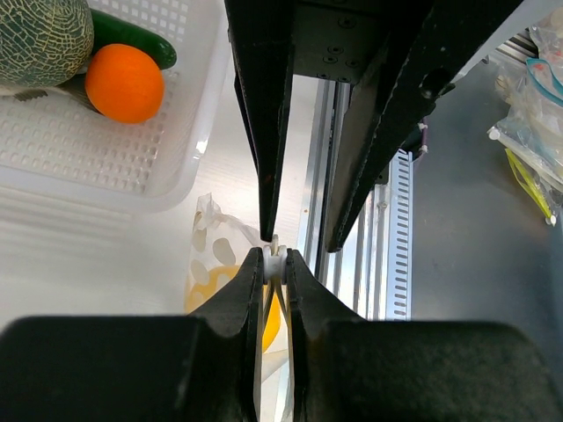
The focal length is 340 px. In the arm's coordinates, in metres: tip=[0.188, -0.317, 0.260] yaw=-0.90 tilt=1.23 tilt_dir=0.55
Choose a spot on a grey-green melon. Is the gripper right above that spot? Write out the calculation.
Grey-green melon: at (46, 34)
Going straight down, the gripper lands at: (278, 258)
Gap right in the image ≈ -0.159 m
Gap up in the image ≈ 0.195 m
Image right, in the arm's axes = (cos(yaw), sin(yaw)) = (cos(-0.90), sin(-0.90)) = (0.622, -0.783)
Image up, in the arm's axes = (-sin(yaw), cos(yaw)) = (0.783, 0.622)
Move = gap right * image right + gap up * image up = -0.159 * (0.622, -0.783) + 0.195 * (0.783, 0.622) = (0.054, 0.246) m
Target = tip + move = (0.188, -0.317) + (0.054, 0.246) = (0.242, -0.071) m
Length of the move = sqrt(0.054^2 + 0.246^2) = 0.252 m
Lined up (within 0.02 m)? 0.252 >= 0.02, so no
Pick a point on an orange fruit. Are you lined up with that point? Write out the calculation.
Orange fruit: at (124, 78)
Going straight down, the gripper lands at: (278, 258)
Gap right in the image ≈ -0.104 m
Gap up in the image ≈ 0.199 m
Image right, in the arm's axes = (cos(yaw), sin(yaw)) = (cos(-0.90), sin(-0.90)) = (0.622, -0.783)
Image up, in the arm's axes = (-sin(yaw), cos(yaw)) = (0.783, 0.622)
Move = gap right * image right + gap up * image up = -0.104 * (0.622, -0.783) + 0.199 * (0.783, 0.622) = (0.091, 0.205) m
Target = tip + move = (0.188, -0.317) + (0.091, 0.205) = (0.279, -0.112) m
Length of the move = sqrt(0.091^2 + 0.205^2) = 0.224 m
Lined up (within 0.02 m)? 0.224 >= 0.02, so no
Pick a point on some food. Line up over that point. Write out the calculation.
Food: at (112, 30)
Going straight down, the gripper lands at: (278, 258)
Gap right in the image ≈ -0.127 m
Gap up in the image ≈ 0.264 m
Image right, in the arm's axes = (cos(yaw), sin(yaw)) = (cos(-0.90), sin(-0.90)) = (0.622, -0.783)
Image up, in the arm's axes = (-sin(yaw), cos(yaw)) = (0.783, 0.622)
Move = gap right * image right + gap up * image up = -0.127 * (0.622, -0.783) + 0.264 * (0.783, 0.622) = (0.128, 0.264) m
Target = tip + move = (0.188, -0.317) + (0.128, 0.264) = (0.316, -0.053) m
Length of the move = sqrt(0.128^2 + 0.264^2) = 0.293 m
Lined up to begin with (within 0.02 m)? 0.293 >= 0.02, so no
